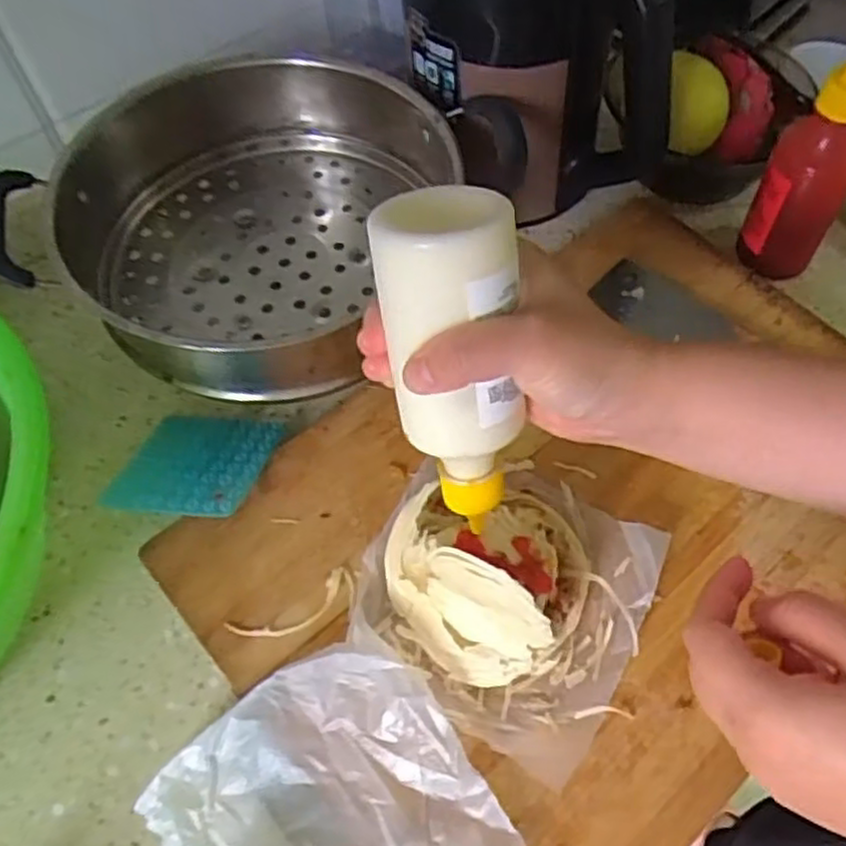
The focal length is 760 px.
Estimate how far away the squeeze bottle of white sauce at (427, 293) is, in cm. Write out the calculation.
Opposite edges: (440, 186), (476, 532)
Physical span ~ 15.7 cm
Apparent span = sqrt((476 - 440)**2 + (532 - 186)**2) = 348 px
Depth = focal length * physical span / apparent span = 760 * 15.7 / 348 = 34.3 cm
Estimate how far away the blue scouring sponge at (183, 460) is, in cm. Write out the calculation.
Opposite edges: (101, 502), (288, 428)
Physical span ~ 12.7 cm
Apparent span = sqrt((288 - 101)**2 + (502 - 428)**2) = 201 px
Depth = focal length * physical span / apparent span = 760 * 12.7 / 201 = 48.0 cm
